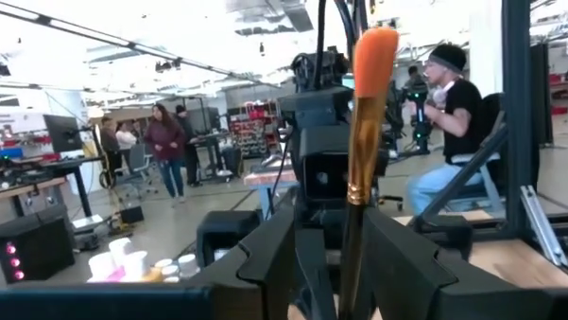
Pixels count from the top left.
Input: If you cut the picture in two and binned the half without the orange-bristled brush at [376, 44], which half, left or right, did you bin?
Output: Left.
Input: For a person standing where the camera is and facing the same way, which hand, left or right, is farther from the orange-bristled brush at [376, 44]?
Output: Left.
